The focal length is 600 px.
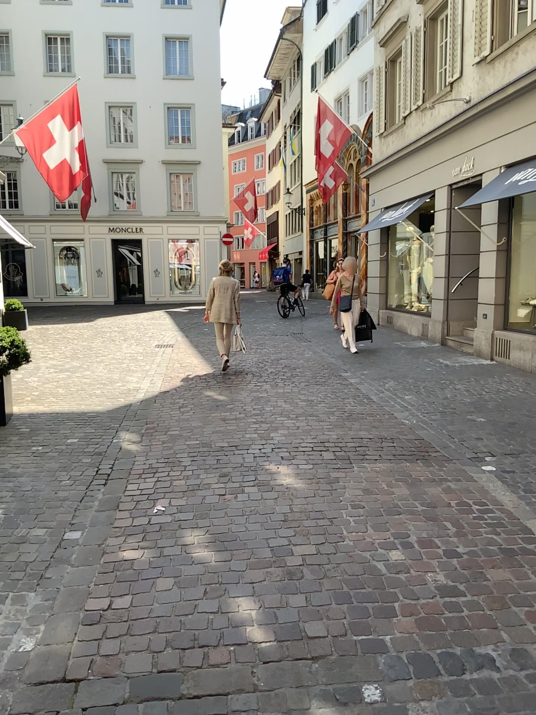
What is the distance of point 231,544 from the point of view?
10.9 feet

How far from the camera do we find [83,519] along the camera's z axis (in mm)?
3689

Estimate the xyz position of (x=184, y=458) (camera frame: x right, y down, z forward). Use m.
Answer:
(-0.68, 0.82, 4.79)

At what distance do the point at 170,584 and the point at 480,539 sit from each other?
1747mm

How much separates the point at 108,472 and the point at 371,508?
199cm

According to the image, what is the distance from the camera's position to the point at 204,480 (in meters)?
4.30

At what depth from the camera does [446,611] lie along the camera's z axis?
267 centimetres

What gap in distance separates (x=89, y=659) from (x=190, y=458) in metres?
2.42

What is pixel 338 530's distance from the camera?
3461mm

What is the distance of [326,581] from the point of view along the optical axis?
2918mm

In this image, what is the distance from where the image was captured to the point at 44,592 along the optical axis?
290 cm

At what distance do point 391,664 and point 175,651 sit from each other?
2.83ft

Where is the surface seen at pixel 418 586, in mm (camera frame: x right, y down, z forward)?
(722, 1114, 2873)

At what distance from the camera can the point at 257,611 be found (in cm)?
268

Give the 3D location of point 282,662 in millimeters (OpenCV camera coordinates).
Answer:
(51, 1207, 2346)

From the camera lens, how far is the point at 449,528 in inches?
139
